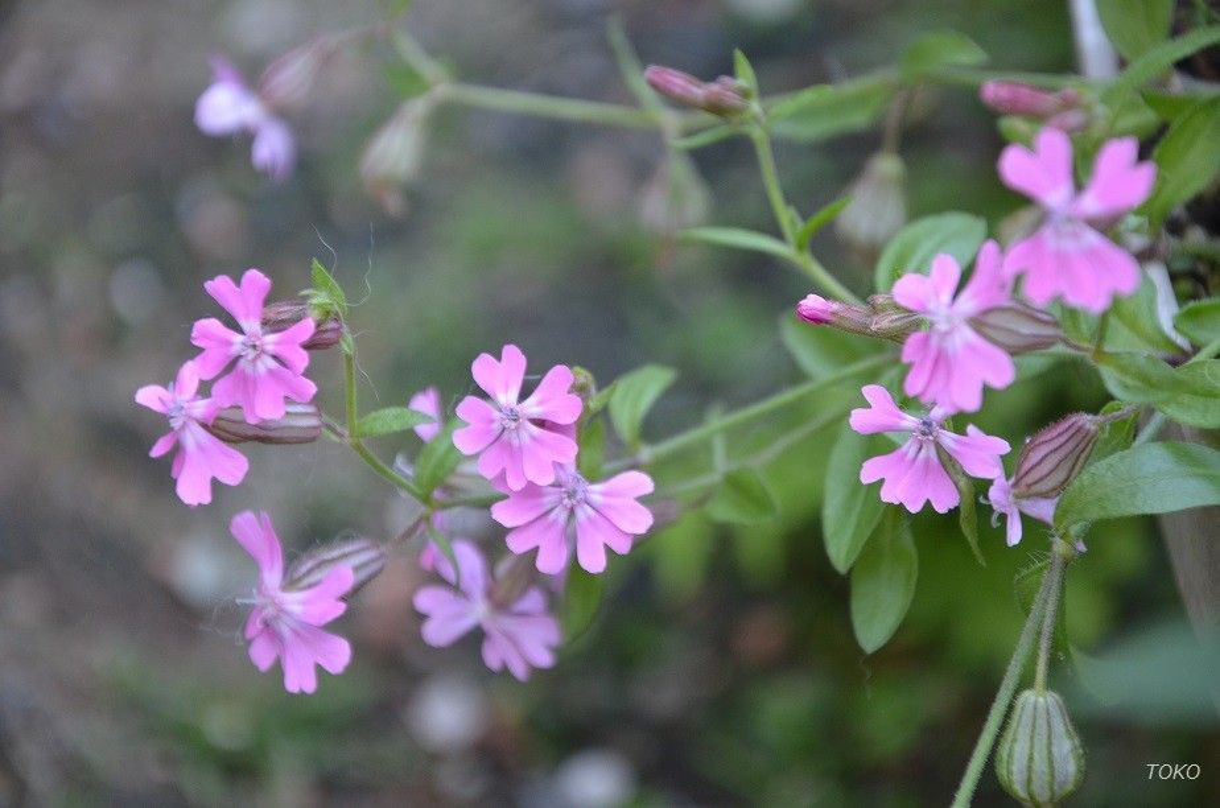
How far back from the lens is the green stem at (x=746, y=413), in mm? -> 237 mm
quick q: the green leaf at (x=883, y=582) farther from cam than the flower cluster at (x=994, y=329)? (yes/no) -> yes
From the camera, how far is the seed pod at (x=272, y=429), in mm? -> 214 mm
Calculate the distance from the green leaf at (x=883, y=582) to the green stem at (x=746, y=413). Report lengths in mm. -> 30 mm
